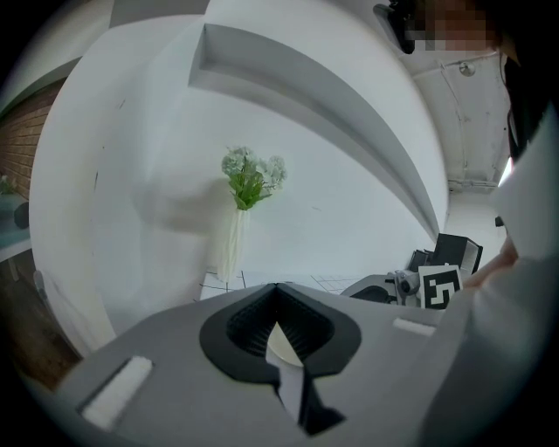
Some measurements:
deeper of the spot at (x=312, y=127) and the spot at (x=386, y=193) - the spot at (x=386, y=193)
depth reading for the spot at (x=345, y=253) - 61.6 cm
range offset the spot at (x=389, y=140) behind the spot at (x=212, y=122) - 14.7 cm
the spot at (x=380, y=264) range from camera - 80.0 cm
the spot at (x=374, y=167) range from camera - 59.8 cm
